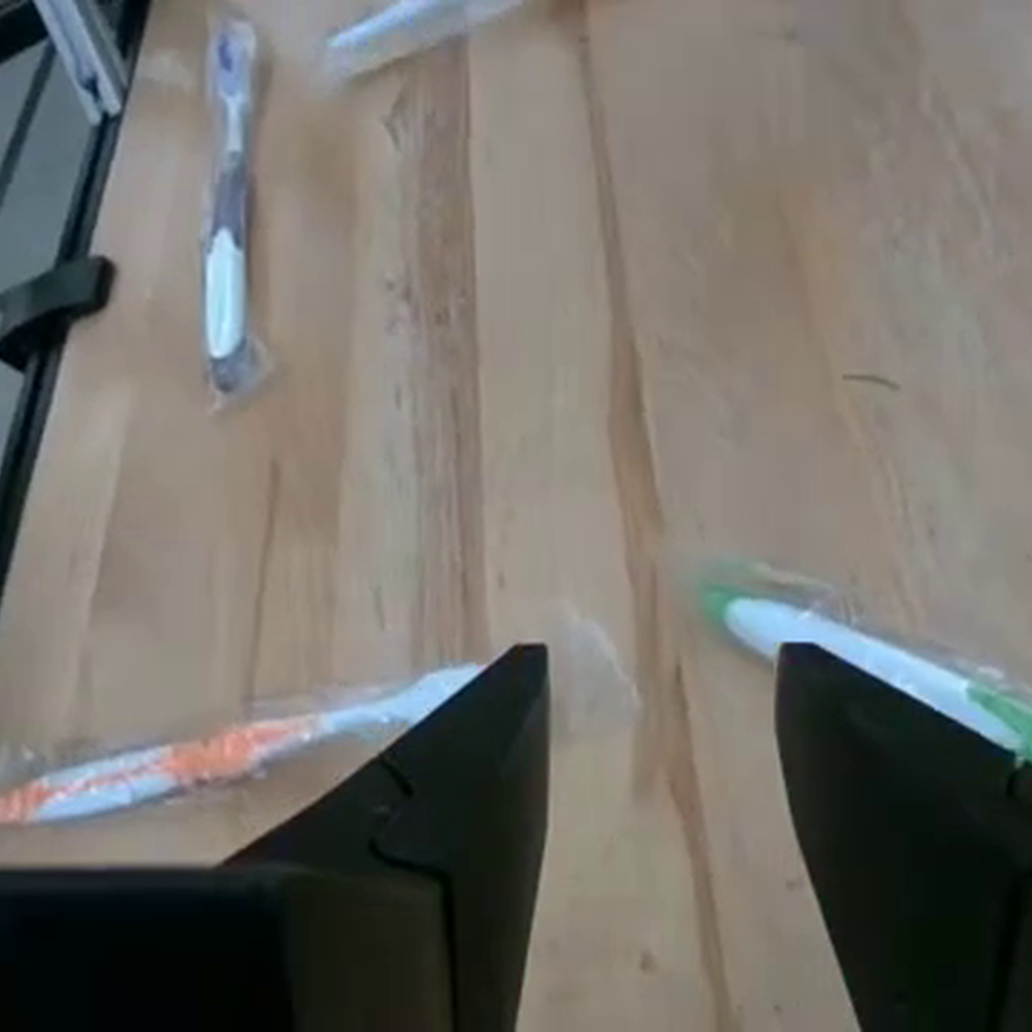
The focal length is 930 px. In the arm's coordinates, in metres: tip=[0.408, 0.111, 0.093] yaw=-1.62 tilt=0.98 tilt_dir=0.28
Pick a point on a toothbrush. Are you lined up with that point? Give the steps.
Toothbrush: pixel (144, 775)
Going straight down, the gripper lands at: (824, 832)
Offset right in the picture: about -0.177 m
Offset up in the picture: about 0.028 m
Picture right, in the arm's axes = (cos(yaw), sin(yaw)) = (cos(-1.62), sin(-1.62)) = (-0.049, -0.999)
Picture up, in the arm's axes = (-sin(yaw), cos(yaw)) = (0.999, -0.049)
Move = offset right * picture right + offset up * picture up = -0.177 * (-0.049, -0.999) + 0.028 * (0.999, -0.049) = (0.037, 0.175) m
New position = tip + move = (0.408, 0.111) + (0.037, 0.175) = (0.445, 0.286) m
Distance to move = sqrt(0.037^2 + 0.175^2) = 0.179 m
Lined up (within 0.02 m)? 0.179 >= 0.02, so no
